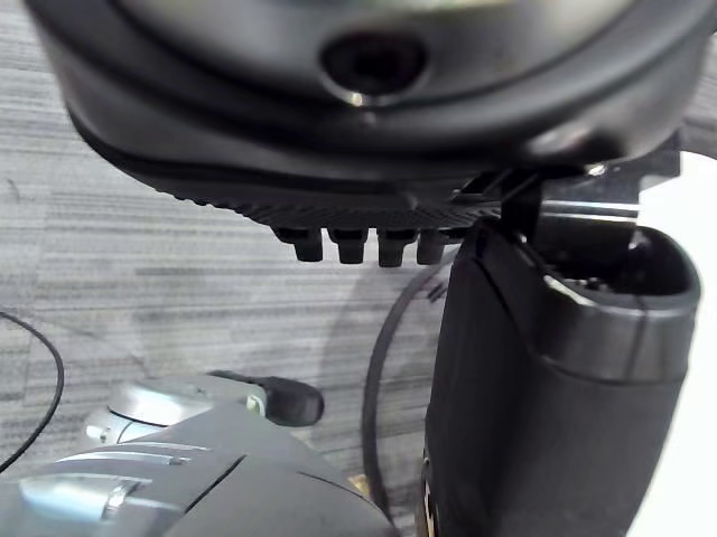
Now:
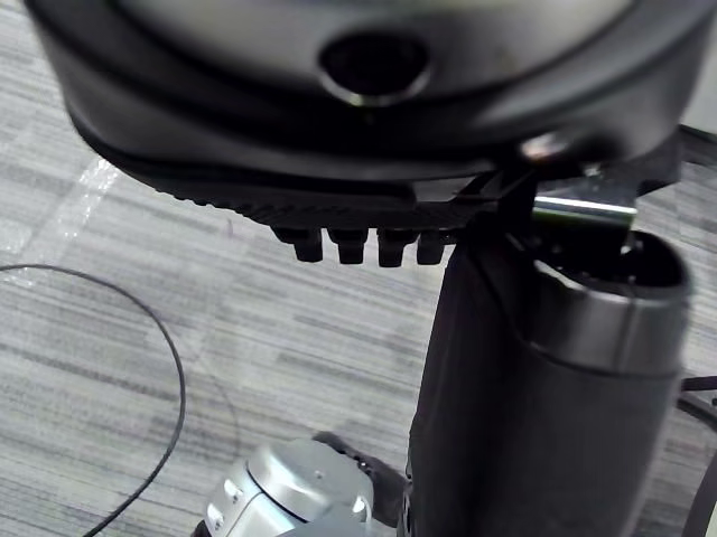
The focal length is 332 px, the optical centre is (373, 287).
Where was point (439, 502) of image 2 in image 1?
on the gripper
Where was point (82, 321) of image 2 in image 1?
out of view
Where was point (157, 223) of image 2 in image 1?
out of view
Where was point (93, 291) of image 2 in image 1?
out of view
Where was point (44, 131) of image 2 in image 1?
out of view
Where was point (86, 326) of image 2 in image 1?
out of view
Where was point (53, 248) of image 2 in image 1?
out of view
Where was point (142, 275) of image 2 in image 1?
out of view
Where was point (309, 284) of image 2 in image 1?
[153, 232]
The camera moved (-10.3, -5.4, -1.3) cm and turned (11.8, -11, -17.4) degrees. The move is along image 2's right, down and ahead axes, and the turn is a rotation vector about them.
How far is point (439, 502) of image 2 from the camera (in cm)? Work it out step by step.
Same point in image 1: it moves with the camera, so can't triangulate
Depth by eye ≈ 6.6 cm
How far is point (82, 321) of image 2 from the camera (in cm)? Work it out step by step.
Same point in image 1: out of view, so can't triangulate
Depth by eye ≈ 54.7 cm
